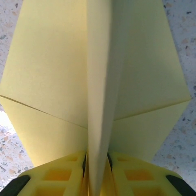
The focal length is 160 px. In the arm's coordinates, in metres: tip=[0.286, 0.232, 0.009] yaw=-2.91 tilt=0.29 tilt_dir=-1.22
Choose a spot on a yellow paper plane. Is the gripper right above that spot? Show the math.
Yellow paper plane: at (53, 69)
Going straight down, the gripper lands at: (97, 158)
Gap right in the image ≈ -0.023 m
Gap up in the image ≈ 0.052 m
Image right, in the arm's axes = (cos(yaw), sin(yaw)) = (cos(-2.91), sin(-2.91)) = (-0.973, -0.230)
Image up, in the arm's axes = (-sin(yaw), cos(yaw)) = (0.230, -0.973)
Move = gap right × image right + gap up × image up = -0.023 × (-0.973, -0.230) + 0.052 × (0.230, -0.973) = (0.034, -0.045) m
New position = tip + move = (0.286, 0.232) + (0.034, -0.045) = (0.320, 0.187) m
Distance to move = √(0.034² + (-0.045)²) = 0.056 m
Lined up (within 0.02 m)? 0.056 ≥ 0.02, so no
